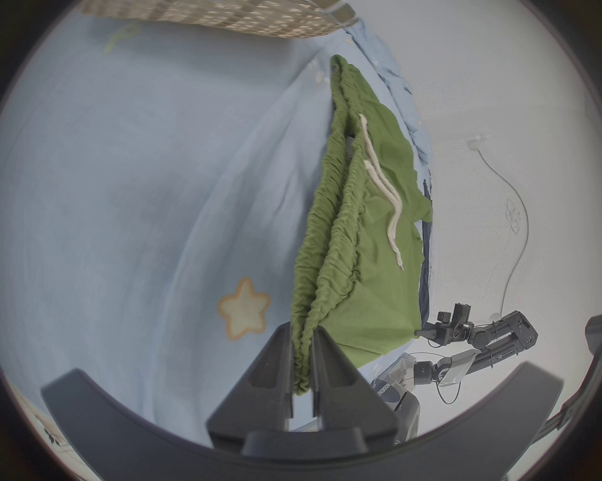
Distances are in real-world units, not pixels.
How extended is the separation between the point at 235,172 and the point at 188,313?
80mm

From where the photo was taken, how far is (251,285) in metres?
0.092

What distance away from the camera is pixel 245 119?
0.087 m

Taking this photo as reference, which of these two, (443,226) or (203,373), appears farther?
(443,226)

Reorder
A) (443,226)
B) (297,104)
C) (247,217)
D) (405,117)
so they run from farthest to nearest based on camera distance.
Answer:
(443,226) > (405,117) > (297,104) > (247,217)

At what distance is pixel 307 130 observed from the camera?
0.127m

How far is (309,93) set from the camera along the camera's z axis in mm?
129

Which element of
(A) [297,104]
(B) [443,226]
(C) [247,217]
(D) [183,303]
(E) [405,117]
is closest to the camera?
(D) [183,303]

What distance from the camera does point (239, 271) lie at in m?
0.087

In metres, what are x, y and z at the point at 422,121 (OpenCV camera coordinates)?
(0.604, -0.593, 0.572)

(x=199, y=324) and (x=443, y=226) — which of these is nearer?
(x=199, y=324)

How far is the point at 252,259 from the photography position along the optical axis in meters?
0.093

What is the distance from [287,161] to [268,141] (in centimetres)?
2.0

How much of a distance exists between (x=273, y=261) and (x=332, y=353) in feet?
0.206

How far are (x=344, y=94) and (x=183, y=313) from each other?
272mm

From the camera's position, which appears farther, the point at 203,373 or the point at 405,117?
the point at 405,117

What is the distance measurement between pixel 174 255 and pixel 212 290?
26mm

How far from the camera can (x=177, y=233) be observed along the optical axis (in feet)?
0.211

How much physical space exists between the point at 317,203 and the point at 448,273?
1.061 m

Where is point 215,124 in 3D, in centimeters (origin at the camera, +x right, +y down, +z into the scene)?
(-4.9, -6.7, 7.5)

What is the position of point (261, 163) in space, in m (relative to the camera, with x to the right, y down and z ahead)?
(-0.025, -0.050, 0.097)

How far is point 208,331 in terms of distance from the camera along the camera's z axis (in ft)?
0.237

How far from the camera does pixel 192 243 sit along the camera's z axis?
0.228 feet
